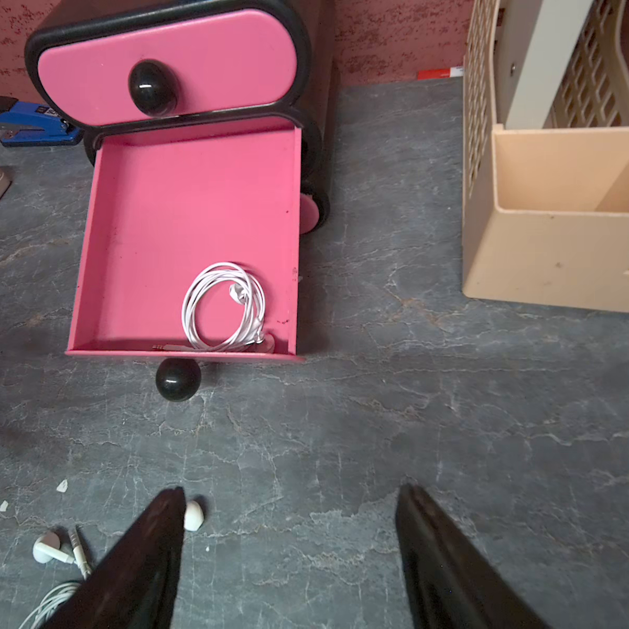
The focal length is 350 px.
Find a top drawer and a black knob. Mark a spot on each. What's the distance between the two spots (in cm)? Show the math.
Top drawer: at (224, 55), depth ≈ 21.4 cm
Black knob: at (150, 79), depth ≈ 21.4 cm
Difference across the image ≈ 4.6 cm
Depth difference = 21.4 − 21.4 = 0.0 cm
Total distance = √(difference across the image² + depth difference²) = √(4.6² + 0.0²) = 4.6 cm
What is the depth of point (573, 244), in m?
0.205
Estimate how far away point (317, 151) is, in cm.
26.4
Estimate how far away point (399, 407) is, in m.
0.249
